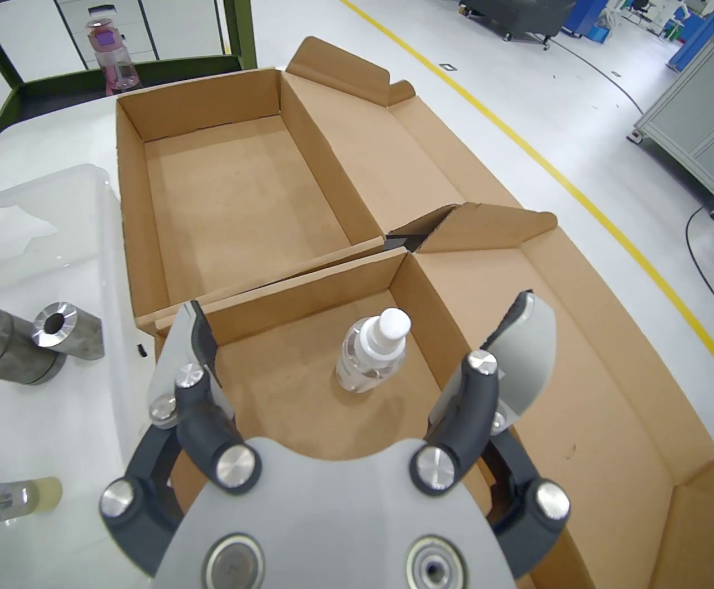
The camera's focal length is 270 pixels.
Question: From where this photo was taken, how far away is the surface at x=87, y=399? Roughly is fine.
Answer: About 22 centimetres.

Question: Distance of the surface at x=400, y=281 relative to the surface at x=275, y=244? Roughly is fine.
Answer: Estimated: 15 centimetres.

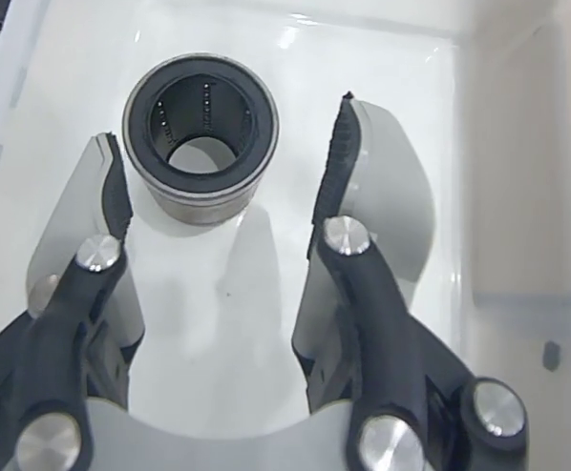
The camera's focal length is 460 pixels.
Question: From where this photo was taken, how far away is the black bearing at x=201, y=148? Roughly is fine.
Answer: About 20 centimetres.

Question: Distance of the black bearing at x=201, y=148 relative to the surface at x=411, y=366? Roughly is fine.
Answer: Estimated: 15 centimetres.

